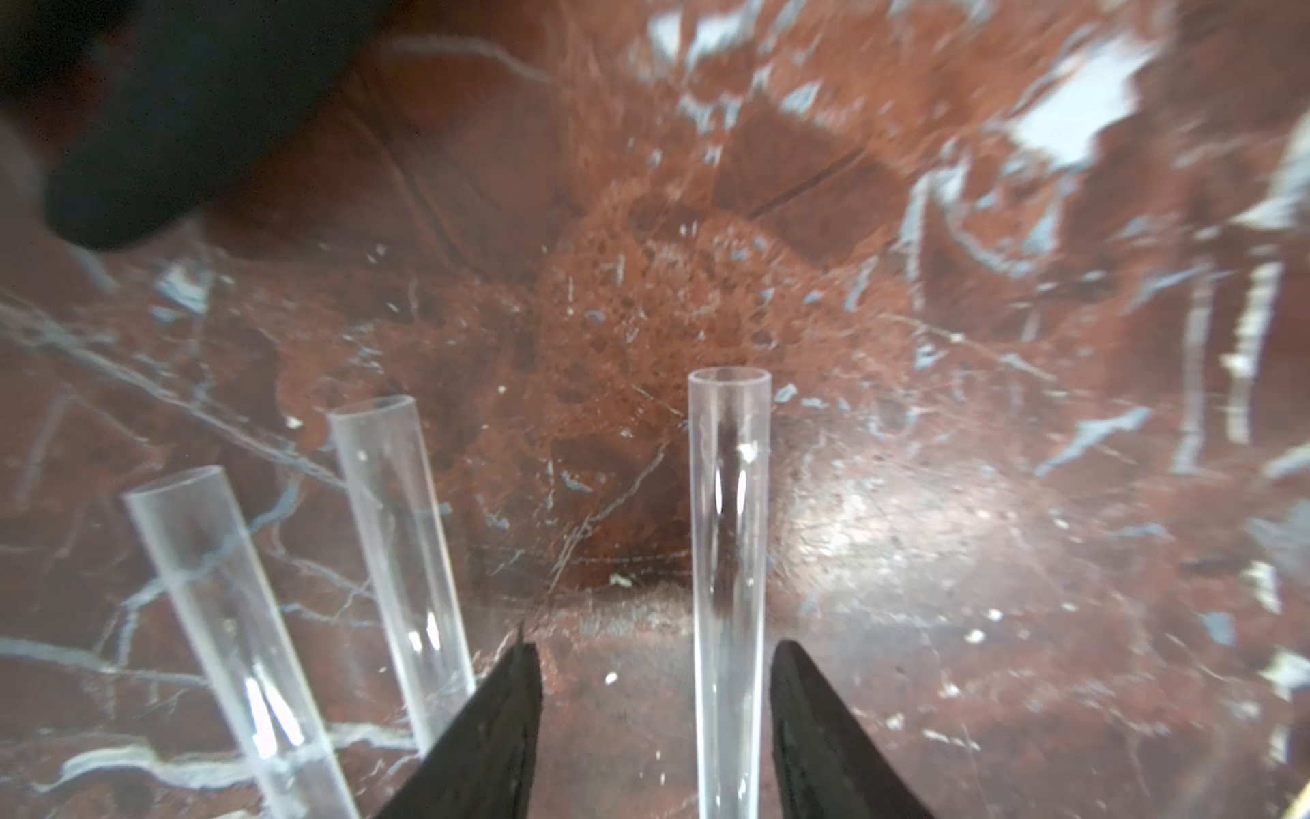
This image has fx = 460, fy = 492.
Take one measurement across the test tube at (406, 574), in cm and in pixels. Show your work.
Real span ≈ 2.0 cm
Edges: (372, 582), (450, 565)
Span in the image = √((450 - 372)² + (582 - 565)²) = 80 px
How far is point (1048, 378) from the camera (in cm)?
8.9
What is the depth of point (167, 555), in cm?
11.1
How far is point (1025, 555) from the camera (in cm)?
9.8
